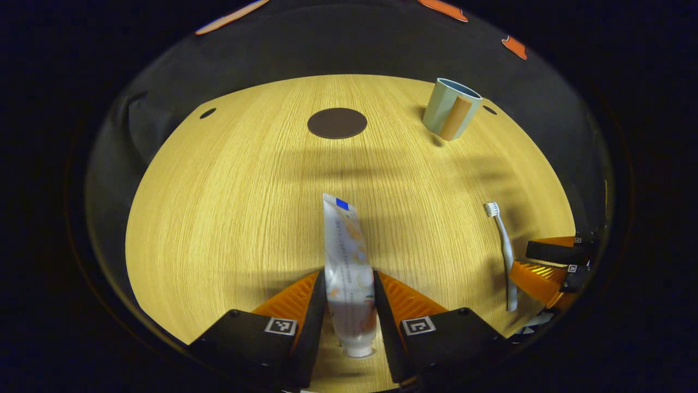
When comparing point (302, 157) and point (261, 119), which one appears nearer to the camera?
point (302, 157)

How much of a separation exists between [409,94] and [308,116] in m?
0.222

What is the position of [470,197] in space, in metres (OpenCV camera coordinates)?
(0.150, -0.005, 0.176)

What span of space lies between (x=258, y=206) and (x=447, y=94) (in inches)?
10.90

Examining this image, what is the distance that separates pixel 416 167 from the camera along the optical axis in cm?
19.2

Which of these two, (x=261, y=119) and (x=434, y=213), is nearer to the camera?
(x=434, y=213)

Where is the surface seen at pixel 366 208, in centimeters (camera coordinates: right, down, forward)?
(1.8, 0.8, 16.9)

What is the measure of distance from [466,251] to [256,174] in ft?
0.844

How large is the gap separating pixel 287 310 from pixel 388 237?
111mm

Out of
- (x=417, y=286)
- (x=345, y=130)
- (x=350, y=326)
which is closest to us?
(x=350, y=326)

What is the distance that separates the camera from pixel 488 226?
15.8 cm

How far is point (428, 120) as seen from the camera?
8.63 inches

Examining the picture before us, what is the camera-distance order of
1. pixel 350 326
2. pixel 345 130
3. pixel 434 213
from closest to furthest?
pixel 350 326
pixel 434 213
pixel 345 130

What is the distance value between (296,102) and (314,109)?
5.3cm

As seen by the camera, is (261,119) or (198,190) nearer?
(198,190)

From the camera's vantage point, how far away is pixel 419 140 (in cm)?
21.5

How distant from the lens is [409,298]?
9.3cm

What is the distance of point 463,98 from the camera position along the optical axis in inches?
5.64

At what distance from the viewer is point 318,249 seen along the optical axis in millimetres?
150

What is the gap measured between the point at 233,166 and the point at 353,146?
0.530ft

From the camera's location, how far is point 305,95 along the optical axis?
0.271 metres

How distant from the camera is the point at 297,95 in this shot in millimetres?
273

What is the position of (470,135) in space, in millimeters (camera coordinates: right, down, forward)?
(217, -131, 233)
